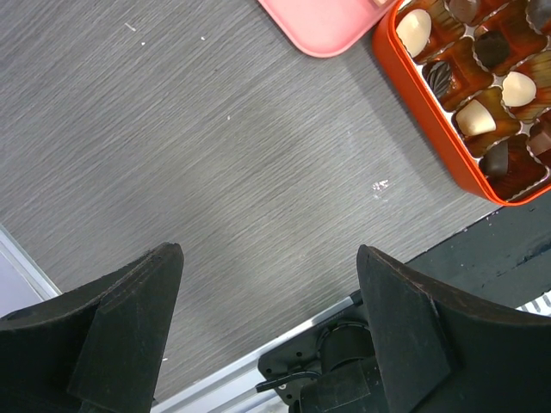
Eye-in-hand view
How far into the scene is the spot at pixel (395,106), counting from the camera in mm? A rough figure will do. The spot at pixel (395,106) sits about 305 millimetres away.
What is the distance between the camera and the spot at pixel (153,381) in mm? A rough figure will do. Maybe 114 millimetres.
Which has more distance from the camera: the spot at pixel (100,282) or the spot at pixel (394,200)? The spot at pixel (394,200) is the farther one.
